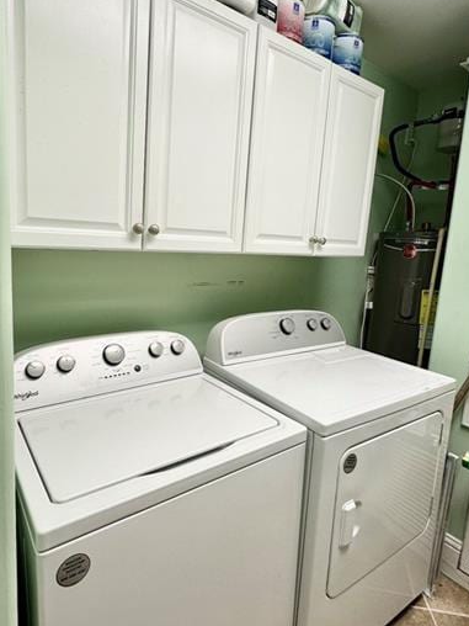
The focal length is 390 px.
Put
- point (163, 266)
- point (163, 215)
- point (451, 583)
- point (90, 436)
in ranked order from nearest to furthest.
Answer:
point (90, 436)
point (163, 215)
point (163, 266)
point (451, 583)

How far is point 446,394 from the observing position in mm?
1577

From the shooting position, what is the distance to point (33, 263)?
1.34 m

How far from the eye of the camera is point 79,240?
3.61 feet

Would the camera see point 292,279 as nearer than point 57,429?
No

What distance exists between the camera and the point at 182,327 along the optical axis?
70.0 inches

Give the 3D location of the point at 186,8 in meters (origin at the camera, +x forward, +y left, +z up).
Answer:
(1.14, 0.15, 0.94)

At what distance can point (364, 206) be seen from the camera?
6.17 ft

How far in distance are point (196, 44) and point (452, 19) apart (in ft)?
4.80

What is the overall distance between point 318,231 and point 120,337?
3.13 ft

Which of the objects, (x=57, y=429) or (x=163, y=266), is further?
(x=163, y=266)

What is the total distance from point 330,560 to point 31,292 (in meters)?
1.33

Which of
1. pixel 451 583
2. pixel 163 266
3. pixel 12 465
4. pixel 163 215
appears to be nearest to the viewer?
pixel 12 465

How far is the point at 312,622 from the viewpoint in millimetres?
1284

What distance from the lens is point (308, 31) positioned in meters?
1.54

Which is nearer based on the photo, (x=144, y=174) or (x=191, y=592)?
(x=191, y=592)

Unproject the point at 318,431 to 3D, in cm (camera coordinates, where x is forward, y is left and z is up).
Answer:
(116, -24, -34)

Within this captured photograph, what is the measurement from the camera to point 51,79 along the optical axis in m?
0.97

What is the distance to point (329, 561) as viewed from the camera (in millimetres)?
1268

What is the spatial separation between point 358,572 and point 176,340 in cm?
102

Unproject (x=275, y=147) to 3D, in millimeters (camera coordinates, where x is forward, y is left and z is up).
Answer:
(1467, -154, 644)

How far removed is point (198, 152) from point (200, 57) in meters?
0.29

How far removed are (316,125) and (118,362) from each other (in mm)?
1221
